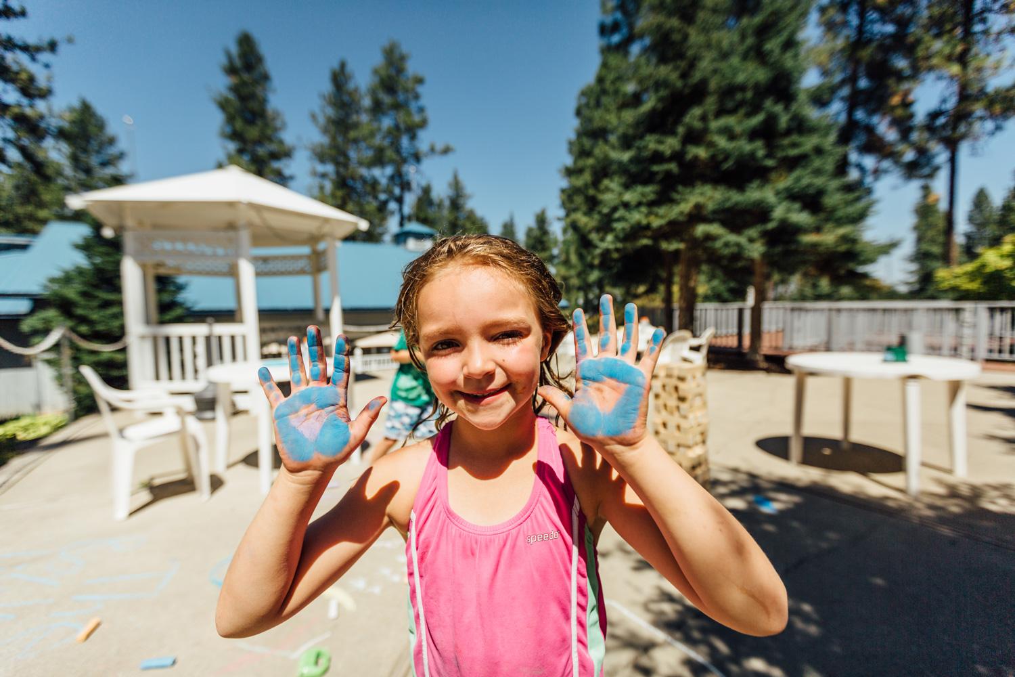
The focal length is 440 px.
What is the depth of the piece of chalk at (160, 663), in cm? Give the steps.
Edge pixels: (139, 665), (176, 662)
True span ≈ 17.1 cm
Apparent span = sqrt((176 - 139)^2 + (665 - 662)^2) = 37 px
Distance from the camera = focal length * true span / apparent span = 440 * 17.1 / 37 = 203.4 cm
